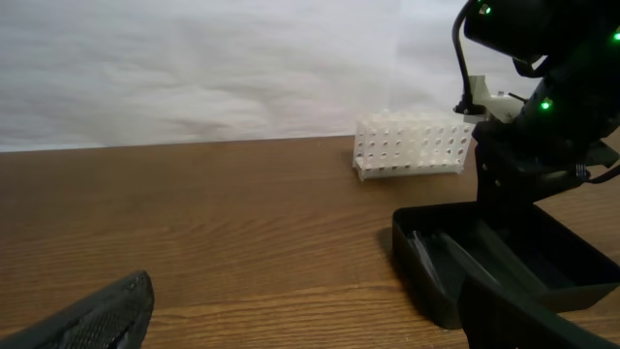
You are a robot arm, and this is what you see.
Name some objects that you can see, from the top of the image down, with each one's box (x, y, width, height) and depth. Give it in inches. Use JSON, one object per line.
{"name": "white perforated rack", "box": [354, 112, 121, 68], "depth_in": 18.6}
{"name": "black plastic tray", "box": [392, 202, 228, 127], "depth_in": 14.0}

